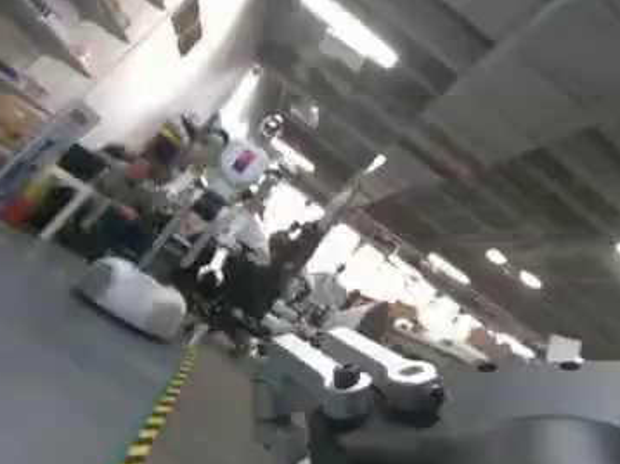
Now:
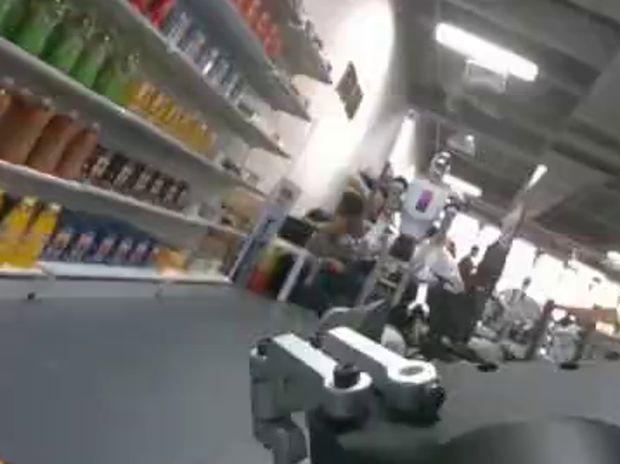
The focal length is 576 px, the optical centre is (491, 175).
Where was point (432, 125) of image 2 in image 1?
[276, 87]
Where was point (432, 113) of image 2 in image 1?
[278, 74]
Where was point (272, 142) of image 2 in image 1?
[71, 55]
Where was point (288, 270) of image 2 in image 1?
[61, 206]
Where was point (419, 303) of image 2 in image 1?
[213, 269]
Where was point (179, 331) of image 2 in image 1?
out of view
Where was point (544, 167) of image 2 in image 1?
[384, 157]
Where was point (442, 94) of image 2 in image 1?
[294, 57]
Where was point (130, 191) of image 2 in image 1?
out of view
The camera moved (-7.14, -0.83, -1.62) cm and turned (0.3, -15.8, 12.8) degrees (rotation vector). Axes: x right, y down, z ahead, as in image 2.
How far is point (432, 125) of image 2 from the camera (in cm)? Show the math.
In image 1: (276, 87)
Lens distortion: small
Without the rotation = (276, 87) rotated by (-0.3, 15.8, -12.8) degrees = (430, 125)
Parallax in x = 430 − 432 = -2 px, too small to triangulate
Estimated depth ≈ 947.1 cm
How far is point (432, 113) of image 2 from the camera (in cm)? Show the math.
In image 1: (278, 74)
Lens distortion: small
Without the rotation = (278, 74) rotated by (-0.3, 15.8, -12.8) degrees = (429, 113)
Parallax in x = 429 − 432 = -3 px, too small to triangulate
Estimated depth ≈ 950.0 cm
